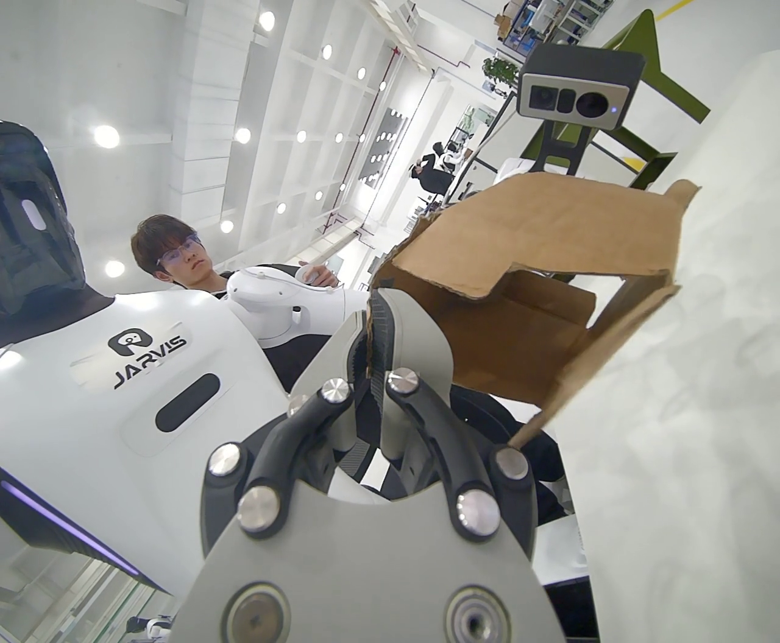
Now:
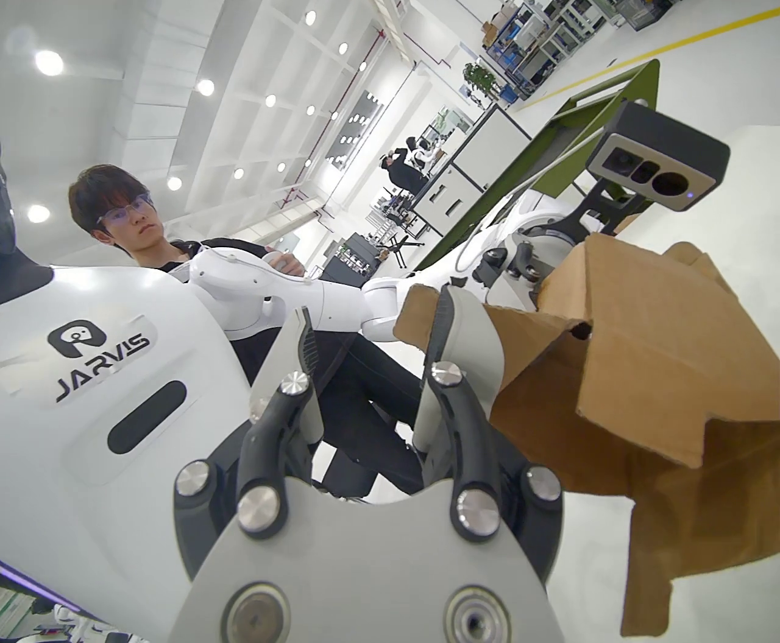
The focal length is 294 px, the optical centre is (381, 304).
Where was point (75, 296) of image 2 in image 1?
[129, 312]
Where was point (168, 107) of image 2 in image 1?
[213, 159]
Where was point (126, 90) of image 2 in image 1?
[177, 150]
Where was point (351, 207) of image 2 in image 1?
[389, 221]
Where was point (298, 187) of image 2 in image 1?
[336, 211]
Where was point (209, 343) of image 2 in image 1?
[237, 343]
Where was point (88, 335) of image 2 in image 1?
[138, 338]
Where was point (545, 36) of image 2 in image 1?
[562, 15]
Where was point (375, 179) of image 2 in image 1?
[409, 191]
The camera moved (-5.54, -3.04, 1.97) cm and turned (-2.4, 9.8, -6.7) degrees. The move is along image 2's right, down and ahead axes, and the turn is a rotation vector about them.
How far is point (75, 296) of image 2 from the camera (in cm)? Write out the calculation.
Same point in image 1: (129, 312)
Lens distortion: too large to triangulate
Depth by eye ~ 23.2 cm
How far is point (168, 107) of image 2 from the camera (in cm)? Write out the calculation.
Same point in image 1: (213, 159)
Lens distortion: too large to triangulate
Depth by eye ~ 281.0 cm
